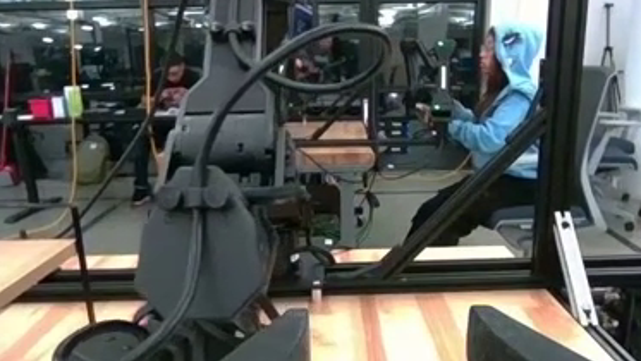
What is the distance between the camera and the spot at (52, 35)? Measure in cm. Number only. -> 470.8
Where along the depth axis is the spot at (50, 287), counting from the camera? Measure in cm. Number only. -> 75.9
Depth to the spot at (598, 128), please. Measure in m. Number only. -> 3.788
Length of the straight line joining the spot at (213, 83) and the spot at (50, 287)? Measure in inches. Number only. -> 20.4
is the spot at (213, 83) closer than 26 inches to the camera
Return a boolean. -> true
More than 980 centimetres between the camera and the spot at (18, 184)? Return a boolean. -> false
